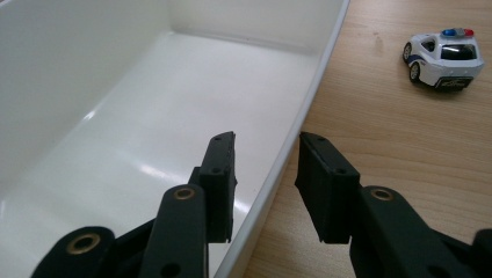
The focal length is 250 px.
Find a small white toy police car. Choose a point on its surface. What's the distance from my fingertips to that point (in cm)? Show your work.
Where the fingertips would meet: at (265, 153), depth ~ 11.2 cm
Small white toy police car: at (443, 59), depth ~ 18.8 cm
Ahead = object depth - fingertip depth = 18.8 - 11.2 = 7.6 cm
Right of the fingertips ~ 14.0 cm
Down from the fingertips ~ -6.6 cm
Distance = sqrt(ahead**2 + right**2 + down**2) = sqrt(7.6**2 + 14.0**2 + (-6.6)**2) = 17.2 cm
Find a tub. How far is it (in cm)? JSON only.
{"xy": [136, 77], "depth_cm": 24.9}
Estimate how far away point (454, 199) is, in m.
0.15
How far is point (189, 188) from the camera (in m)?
0.07
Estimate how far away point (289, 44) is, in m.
0.25
